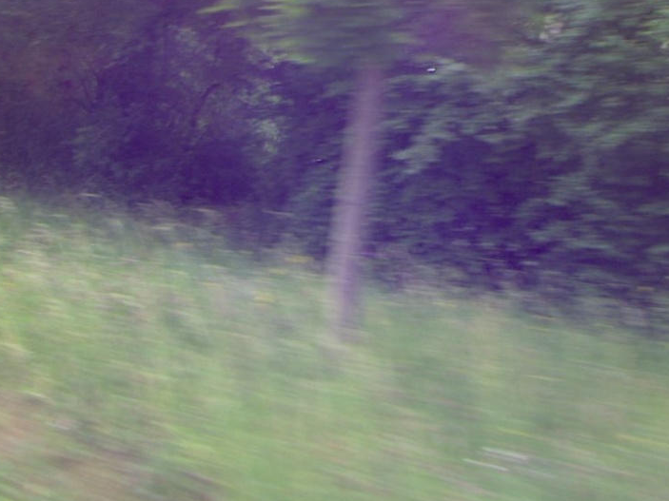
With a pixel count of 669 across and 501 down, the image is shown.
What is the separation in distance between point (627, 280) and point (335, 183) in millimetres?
4202

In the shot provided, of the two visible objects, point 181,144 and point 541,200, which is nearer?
point 541,200

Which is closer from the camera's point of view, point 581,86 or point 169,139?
point 581,86

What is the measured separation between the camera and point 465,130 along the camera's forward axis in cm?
1172

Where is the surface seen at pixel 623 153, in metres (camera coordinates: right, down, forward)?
(3.57, -1.17, 11.73)

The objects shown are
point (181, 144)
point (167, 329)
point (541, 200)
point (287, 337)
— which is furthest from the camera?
point (181, 144)

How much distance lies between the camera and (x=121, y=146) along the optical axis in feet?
69.3

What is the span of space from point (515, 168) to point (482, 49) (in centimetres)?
556

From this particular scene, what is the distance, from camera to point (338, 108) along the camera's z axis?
1423 cm

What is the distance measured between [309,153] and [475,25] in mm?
8251

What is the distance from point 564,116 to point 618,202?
112cm

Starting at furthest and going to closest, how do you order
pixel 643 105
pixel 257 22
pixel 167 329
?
1. pixel 643 105
2. pixel 167 329
3. pixel 257 22

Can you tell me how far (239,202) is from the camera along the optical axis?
2177cm

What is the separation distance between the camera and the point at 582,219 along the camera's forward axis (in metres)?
12.1

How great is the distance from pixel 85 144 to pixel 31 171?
6236 mm

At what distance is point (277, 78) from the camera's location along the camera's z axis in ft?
51.5

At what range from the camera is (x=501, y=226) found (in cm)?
1242

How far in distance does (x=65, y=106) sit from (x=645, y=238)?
63.4 ft

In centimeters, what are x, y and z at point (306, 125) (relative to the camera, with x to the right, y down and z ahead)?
(-44, -184, 1433)

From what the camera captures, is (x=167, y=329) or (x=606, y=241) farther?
(x=606, y=241)

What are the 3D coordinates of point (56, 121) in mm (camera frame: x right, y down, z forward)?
(-7766, -3467, 25710)

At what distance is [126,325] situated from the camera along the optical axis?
6.83 metres

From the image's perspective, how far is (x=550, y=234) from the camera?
11.1m
